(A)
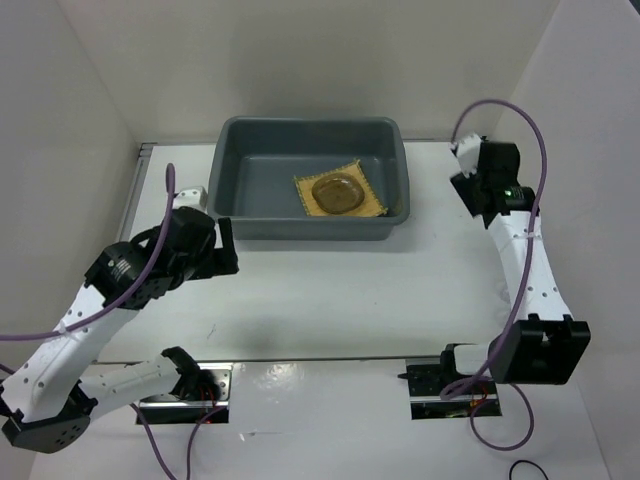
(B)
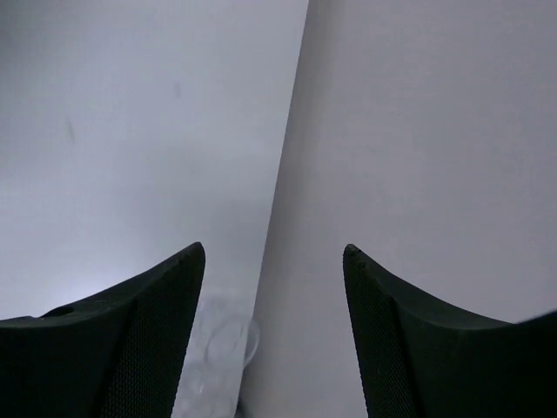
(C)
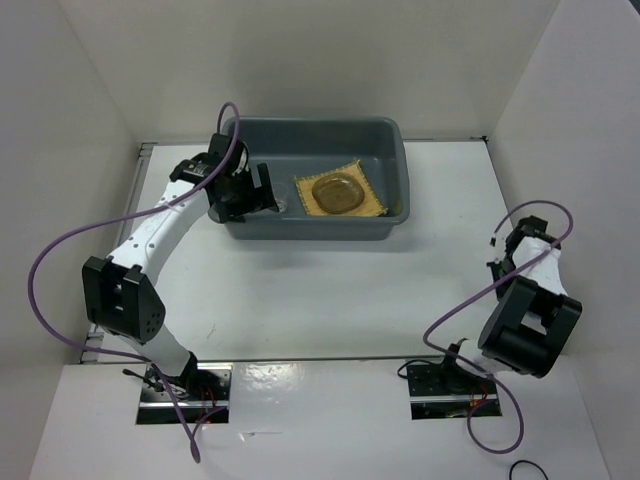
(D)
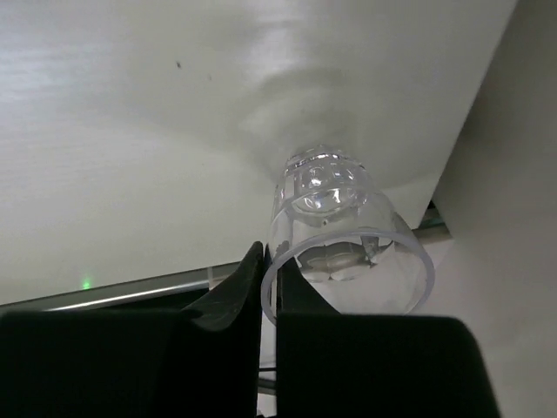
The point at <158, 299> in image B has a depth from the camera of 98 mm.
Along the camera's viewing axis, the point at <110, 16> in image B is 293 mm out.
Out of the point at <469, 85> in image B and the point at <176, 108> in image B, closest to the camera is the point at <469, 85> in image B.
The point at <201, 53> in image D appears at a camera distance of 130 mm.
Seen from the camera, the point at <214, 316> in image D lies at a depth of 72 mm.
